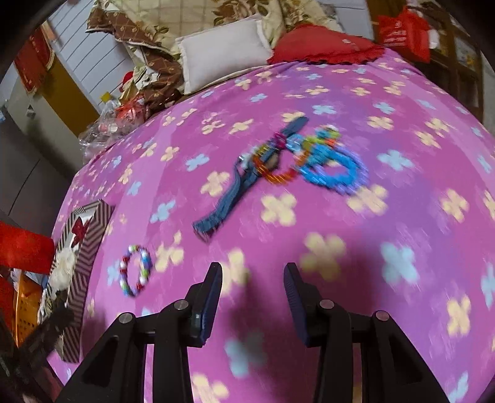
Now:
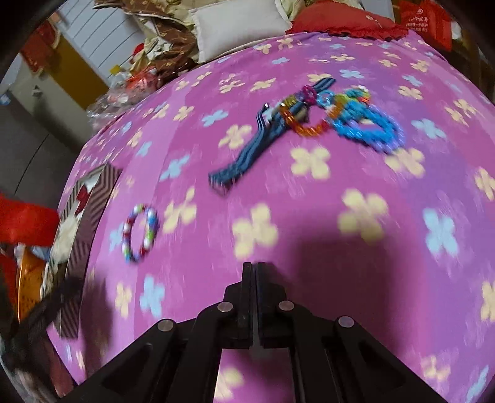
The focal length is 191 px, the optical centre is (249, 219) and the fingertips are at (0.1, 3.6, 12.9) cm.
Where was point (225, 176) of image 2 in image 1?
[207, 225]
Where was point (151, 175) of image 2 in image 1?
[142, 216]
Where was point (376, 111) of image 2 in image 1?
[341, 151]
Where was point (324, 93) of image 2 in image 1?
[294, 137]
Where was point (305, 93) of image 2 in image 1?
[277, 139]
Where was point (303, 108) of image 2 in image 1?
[274, 155]
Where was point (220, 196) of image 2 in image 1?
[203, 242]
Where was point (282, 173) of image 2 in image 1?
[254, 220]
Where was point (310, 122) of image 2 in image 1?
[281, 168]
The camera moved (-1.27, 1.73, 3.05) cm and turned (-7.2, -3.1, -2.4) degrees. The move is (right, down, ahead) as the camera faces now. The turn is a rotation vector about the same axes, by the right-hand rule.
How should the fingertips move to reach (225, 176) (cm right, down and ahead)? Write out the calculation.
In image 1: (207, 225)
Lens distortion: small
With the camera's turn undone = (207, 225) rotated by (7.2, 3.1, 2.4) degrees = (218, 199)
Parallax in y = 199 - 176 = 23 px
Pixels from centre = 199 - 219 = -20 px
Depth = (focal length * move down - pixels from centre * move ahead) / parallax = (191 * 1.73 - (-20) * 3.05) / 23 = (330.43 - (-61)) / 23 = 391.43 / 23 = 17.0 cm
Right of the camera = (x - centre x) * depth / focal length = (225 - 249) * 17.0 / 191 = -2.1 cm
Down from the camera = (y - centre y) * depth / focal length = (176 - 219) * 17.0 / 191 = -3.8 cm
Offset = (right, down, depth) - fingertips = (-2.1, -3.8, 17.0) - (0.1, 3.6, 12.9) = (-2.2, -7.4, 4.1) cm
Between the fingers? no
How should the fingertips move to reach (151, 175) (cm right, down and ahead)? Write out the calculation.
In image 1: (142, 216)
Lens distortion: too large to triangulate
Depth ~ 23.8 cm
Right of the camera ~ -13.8 cm
Down from the camera ~ -6.2 cm
Offset = (right, down, depth) - fingertips = (-13.8, -6.2, 23.8) - (0.1, 3.6, 12.9) = (-13.9, -9.8, 10.9) cm
Between the fingers? no
